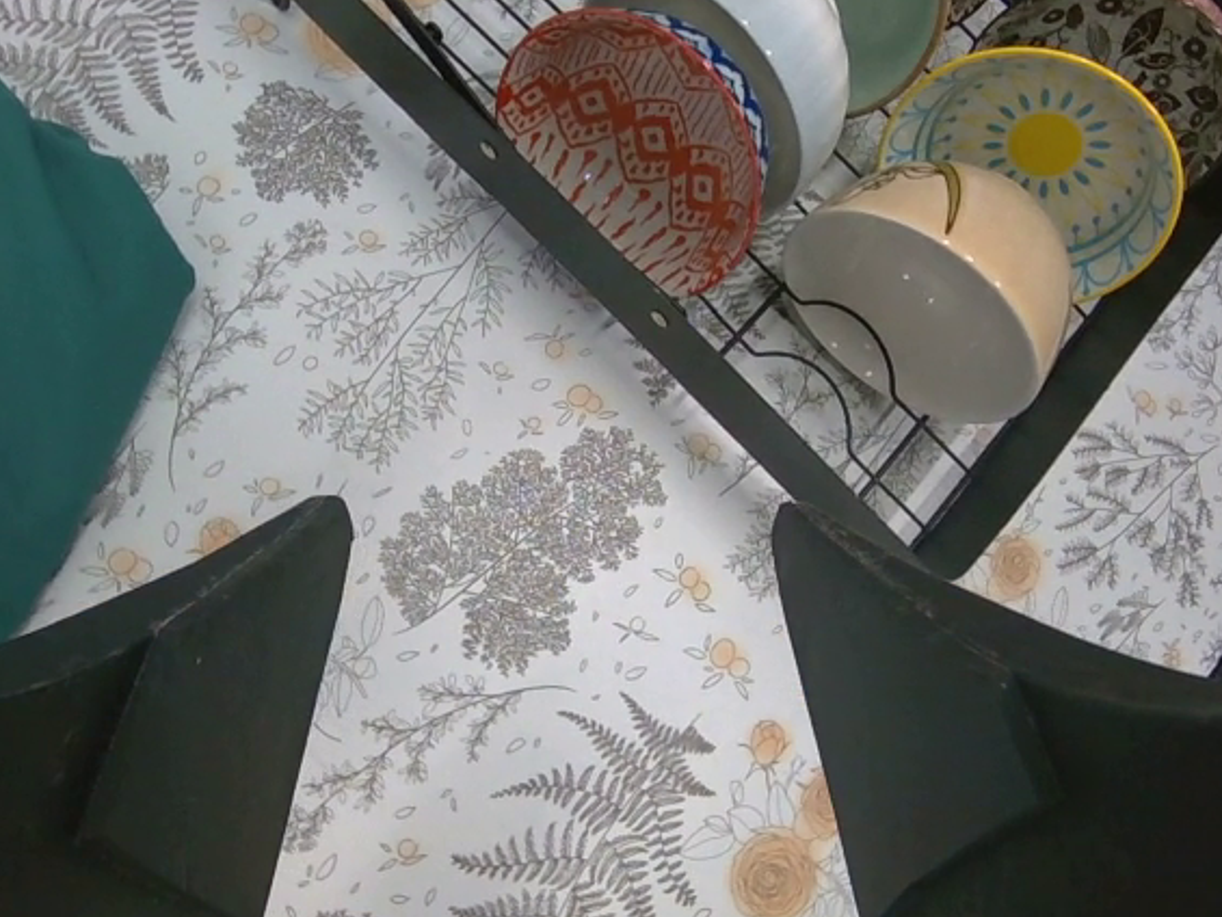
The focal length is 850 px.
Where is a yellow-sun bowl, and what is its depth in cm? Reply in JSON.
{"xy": [1041, 128], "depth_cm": 37.6}
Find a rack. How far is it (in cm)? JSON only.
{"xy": [606, 280], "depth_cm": 34.5}
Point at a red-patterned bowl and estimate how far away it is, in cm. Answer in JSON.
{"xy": [623, 137], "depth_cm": 32.3}
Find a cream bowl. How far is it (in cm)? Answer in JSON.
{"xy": [939, 280], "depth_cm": 30.9}
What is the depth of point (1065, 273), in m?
0.313
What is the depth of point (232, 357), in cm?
36.0
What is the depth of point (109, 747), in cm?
7.5
